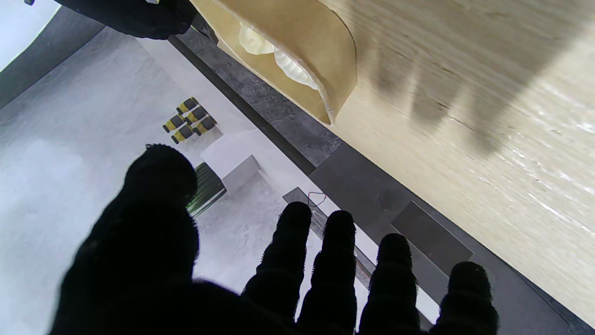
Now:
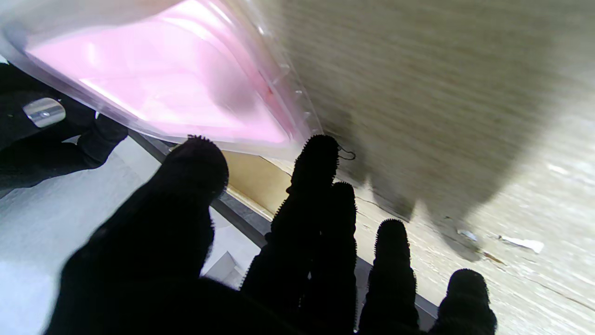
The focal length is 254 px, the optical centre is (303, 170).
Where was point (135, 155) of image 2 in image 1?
[159, 46]
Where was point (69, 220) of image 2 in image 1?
[96, 110]
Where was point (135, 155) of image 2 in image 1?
[159, 47]
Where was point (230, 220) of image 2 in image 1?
[257, 125]
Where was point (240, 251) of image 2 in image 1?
[266, 159]
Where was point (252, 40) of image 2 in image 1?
out of view
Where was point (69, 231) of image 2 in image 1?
[97, 121]
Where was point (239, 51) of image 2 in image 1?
out of view
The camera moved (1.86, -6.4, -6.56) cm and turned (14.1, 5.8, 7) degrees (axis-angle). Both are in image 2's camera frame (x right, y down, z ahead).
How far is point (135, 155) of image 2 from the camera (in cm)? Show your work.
Same point in image 1: (159, 46)
Lens distortion: small
With the camera's turn undone = (159, 46) rotated by (-14.1, -5.8, -7) degrees = (125, 130)
Shift in y = 130 - 155 = -25 px
Pixels from centre = 130 - 170 = -40 px
Depth = (focal length × move down - pixels from centre × move ahead) / shift = (254 × (-6.4) - (-40) × (-6.56)) / (-25) = (-1625.6 - 262.4) / (-25) = -1888 / (-25) = 75.5 cm
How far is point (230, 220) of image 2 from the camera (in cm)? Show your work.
Same point in image 1: (257, 125)
Lens distortion: small
With the camera's turn undone = (257, 125) rotated by (-14.1, -5.8, -7) degrees = (229, 195)
Shift in y = 195 - 220 = -25 px
Pixels from centre = 195 - 170 = 25 px
Depth = (focal length × move down - pixels from centre × move ahead) / shift = (254 × (-6.4) - 25 × (-6.56)) / (-25) = (-1625.6 - (-164)) / (-25) = -1461.6 / (-25) = 58.5 cm
